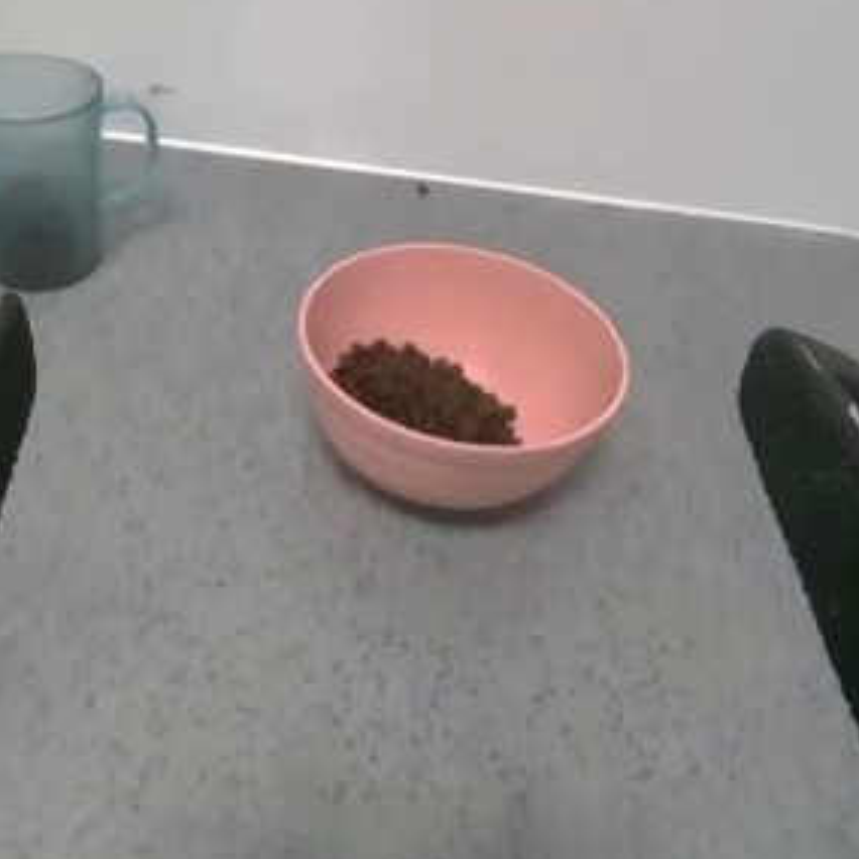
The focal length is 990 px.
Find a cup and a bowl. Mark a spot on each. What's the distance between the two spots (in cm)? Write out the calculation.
Cup: pixel (22, 170), depth ≈ 50.6 cm
Bowl: pixel (506, 467), depth ≈ 39.3 cm
Gap in the image plane ≈ 26.8 cm
Depth gap = 50.6 - 39.3 = 11.3 cm
Total distance = √(gap in the image plane² + depth gap²) = √(26.8² + 11.3²) = 29.1 cm
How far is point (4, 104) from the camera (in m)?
0.55
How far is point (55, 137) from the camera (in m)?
0.50
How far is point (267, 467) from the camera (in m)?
0.47
